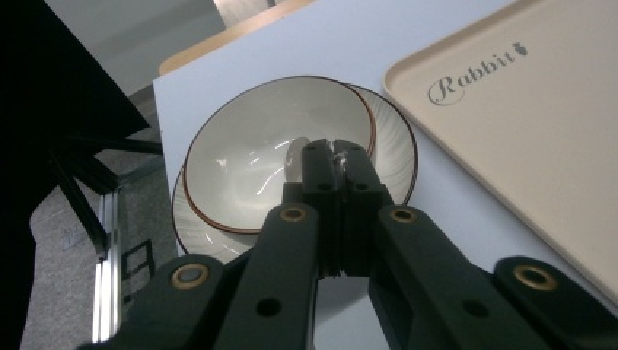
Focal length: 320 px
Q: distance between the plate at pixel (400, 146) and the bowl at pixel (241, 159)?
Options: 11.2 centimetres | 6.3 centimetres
11.2 centimetres

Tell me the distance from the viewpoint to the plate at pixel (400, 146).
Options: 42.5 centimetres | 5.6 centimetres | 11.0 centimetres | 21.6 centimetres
21.6 centimetres

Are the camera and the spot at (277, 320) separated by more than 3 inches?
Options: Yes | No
No

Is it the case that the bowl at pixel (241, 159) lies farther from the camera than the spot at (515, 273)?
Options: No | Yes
Yes

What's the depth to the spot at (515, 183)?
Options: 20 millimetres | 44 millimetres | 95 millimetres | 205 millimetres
205 millimetres

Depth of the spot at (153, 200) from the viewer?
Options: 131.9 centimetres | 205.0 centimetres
131.9 centimetres

